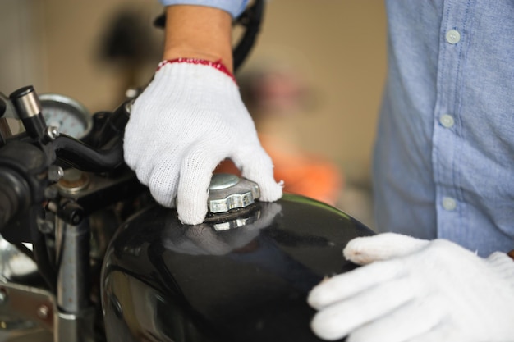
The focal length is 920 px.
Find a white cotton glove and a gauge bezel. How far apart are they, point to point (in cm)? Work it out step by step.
White cotton glove: pixel (193, 138), depth ≈ 91.5 cm
Gauge bezel: pixel (71, 104), depth ≈ 95.3 cm
Offset in the image plane ≈ 13.4 cm
Depth offset = 95.3 - 91.5 = 3.8 cm
Distance = √(offset in the image plane² + depth offset²) = √(13.4² + 3.8²) = 13.9 cm
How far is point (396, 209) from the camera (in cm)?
120.6
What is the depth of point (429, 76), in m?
1.06
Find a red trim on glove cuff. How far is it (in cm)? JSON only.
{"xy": [199, 61], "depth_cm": 98.3}
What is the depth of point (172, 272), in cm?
78.5
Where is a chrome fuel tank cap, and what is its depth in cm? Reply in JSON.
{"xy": [231, 193], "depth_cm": 87.2}
